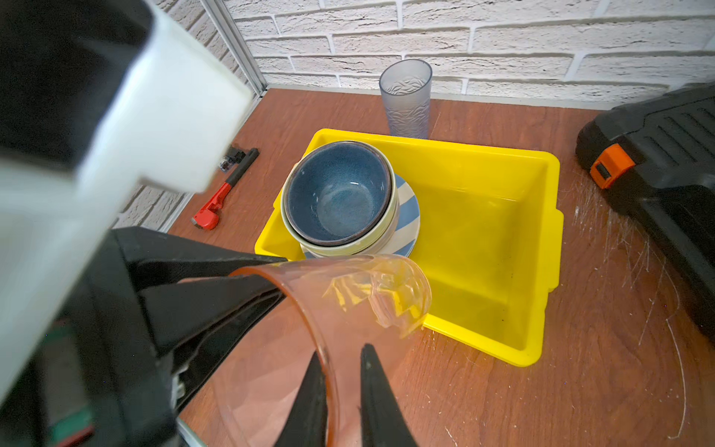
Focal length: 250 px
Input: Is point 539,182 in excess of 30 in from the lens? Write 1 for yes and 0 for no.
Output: 0
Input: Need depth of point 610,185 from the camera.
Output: 34.9 cm.
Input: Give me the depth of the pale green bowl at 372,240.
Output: 30.4 cm.
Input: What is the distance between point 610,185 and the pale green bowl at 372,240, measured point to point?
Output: 34.8 cm.
